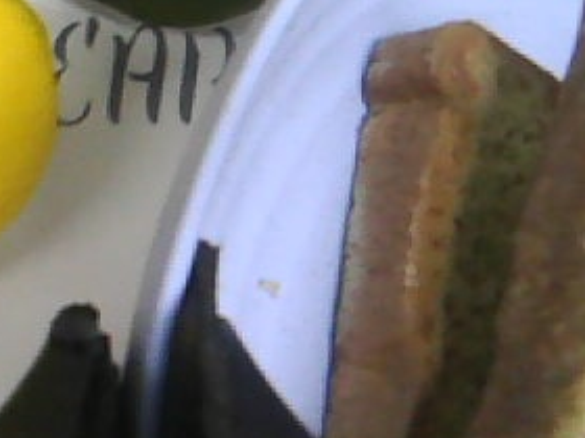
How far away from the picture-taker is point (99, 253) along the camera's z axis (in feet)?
0.828

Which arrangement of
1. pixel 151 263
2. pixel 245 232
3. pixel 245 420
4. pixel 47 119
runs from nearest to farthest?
pixel 245 420
pixel 151 263
pixel 245 232
pixel 47 119

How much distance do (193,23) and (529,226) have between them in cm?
12.5

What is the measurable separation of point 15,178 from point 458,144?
8.8 centimetres

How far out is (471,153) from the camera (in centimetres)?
17.5

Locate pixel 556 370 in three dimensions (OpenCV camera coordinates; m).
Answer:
(0.035, 0.020, 0.147)

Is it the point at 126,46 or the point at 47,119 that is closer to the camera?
the point at 47,119

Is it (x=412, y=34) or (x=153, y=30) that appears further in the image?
(x=153, y=30)

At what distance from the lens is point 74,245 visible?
9.81 inches

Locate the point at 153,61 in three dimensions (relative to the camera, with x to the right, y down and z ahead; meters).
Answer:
(-0.038, -0.044, 0.279)

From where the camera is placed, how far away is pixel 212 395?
0.317ft

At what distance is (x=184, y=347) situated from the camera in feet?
0.360

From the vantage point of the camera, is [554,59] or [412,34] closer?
[412,34]

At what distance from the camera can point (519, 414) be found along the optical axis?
15.0cm

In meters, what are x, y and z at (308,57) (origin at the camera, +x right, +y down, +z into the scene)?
(0.003, -0.027, 0.170)

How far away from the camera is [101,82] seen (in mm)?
268

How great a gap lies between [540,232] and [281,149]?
4.2 centimetres

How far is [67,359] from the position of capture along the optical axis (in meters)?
0.106

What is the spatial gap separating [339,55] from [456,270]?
0.041m

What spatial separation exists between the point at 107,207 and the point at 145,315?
14.6 cm

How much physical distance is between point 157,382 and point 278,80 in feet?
0.222

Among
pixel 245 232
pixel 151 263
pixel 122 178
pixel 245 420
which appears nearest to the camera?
pixel 245 420

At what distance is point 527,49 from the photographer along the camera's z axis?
21.0 cm
